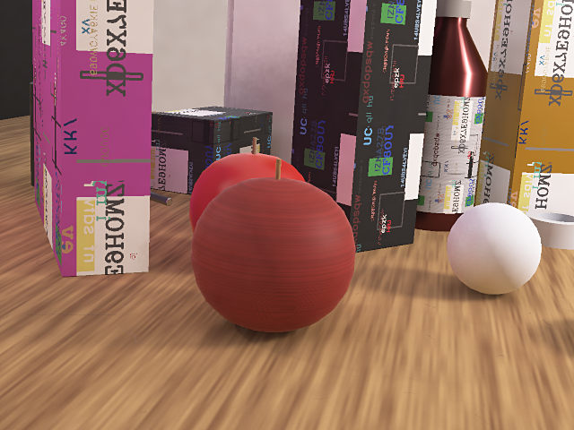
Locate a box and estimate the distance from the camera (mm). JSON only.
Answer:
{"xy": [202, 142], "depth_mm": 696}

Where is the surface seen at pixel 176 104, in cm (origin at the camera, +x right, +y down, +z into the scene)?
(-43.9, -43.9, 312.2)

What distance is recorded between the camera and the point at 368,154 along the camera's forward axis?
537mm

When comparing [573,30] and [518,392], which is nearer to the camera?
[518,392]

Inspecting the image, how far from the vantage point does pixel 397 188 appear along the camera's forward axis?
0.562m

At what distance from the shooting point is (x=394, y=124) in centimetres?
54.6

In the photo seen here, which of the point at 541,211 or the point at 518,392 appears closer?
the point at 518,392

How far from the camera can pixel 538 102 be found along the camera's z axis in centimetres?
62.3

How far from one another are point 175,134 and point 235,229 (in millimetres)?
361

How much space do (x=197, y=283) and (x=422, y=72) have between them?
0.255 metres

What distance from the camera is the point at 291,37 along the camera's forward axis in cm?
79.2

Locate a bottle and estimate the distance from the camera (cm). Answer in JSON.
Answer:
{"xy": [451, 121], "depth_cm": 60.9}

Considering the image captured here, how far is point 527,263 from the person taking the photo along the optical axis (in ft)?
1.483

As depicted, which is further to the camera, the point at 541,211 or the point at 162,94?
the point at 162,94

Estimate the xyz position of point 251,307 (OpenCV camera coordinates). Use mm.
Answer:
(-16, 43, 365)

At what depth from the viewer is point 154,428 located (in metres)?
0.293

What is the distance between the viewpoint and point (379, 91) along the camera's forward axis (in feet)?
1.744

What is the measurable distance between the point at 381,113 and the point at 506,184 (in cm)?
16.4

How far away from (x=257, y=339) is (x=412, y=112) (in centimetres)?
23.9
